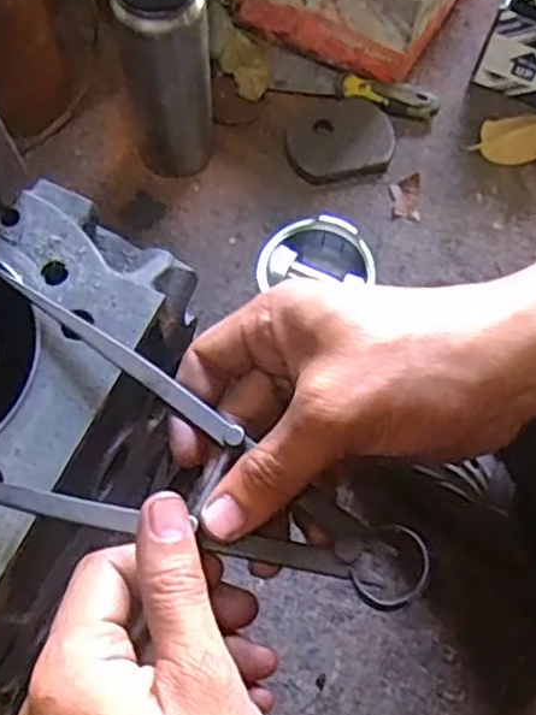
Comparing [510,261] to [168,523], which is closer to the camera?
[168,523]

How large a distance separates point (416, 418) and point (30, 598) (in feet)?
0.688

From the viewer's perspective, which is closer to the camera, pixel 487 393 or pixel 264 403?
pixel 487 393

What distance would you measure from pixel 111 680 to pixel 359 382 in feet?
0.382

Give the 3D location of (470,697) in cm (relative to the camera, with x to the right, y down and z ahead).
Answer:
(16.2, 27.2, 64.2)

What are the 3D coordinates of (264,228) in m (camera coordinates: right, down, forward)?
(-0.004, -0.131, 0.771)

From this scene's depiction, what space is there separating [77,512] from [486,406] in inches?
5.88

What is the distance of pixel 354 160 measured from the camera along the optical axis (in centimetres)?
79.9

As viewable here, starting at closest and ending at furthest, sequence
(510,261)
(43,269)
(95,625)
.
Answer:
(95,625), (43,269), (510,261)

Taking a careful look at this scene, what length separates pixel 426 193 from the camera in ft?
2.606

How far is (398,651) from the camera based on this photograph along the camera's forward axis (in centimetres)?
65.1

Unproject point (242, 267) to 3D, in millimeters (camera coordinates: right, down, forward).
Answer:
(-25, -90, 764)

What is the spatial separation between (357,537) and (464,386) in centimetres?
6.4

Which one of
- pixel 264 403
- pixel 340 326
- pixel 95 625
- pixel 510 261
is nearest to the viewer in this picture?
pixel 95 625

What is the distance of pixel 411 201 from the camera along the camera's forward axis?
79.1cm

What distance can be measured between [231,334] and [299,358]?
3.3cm

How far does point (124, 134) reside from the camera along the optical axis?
0.802 meters

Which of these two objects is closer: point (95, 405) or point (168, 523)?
point (168, 523)

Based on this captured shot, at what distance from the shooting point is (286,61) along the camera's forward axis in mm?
832

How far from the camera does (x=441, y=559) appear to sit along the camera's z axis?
0.662m

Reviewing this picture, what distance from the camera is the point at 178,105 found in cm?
68.7

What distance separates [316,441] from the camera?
0.256 metres

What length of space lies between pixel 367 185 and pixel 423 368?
577 millimetres
